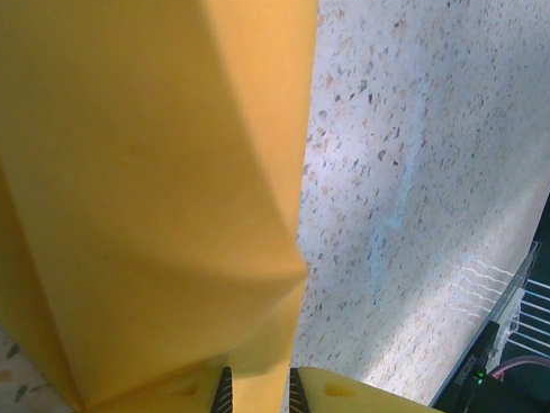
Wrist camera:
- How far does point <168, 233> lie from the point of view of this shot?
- 7.3 cm
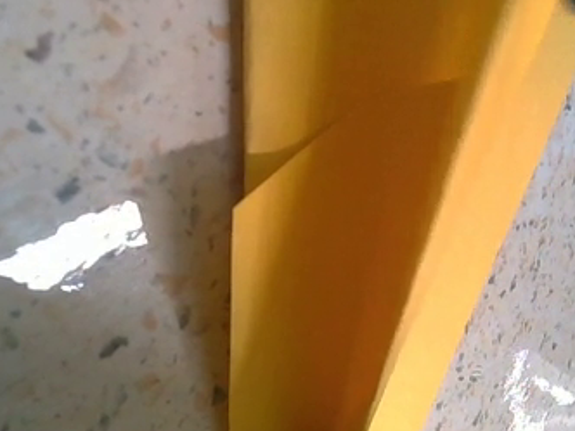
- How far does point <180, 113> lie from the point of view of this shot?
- 6.3 cm
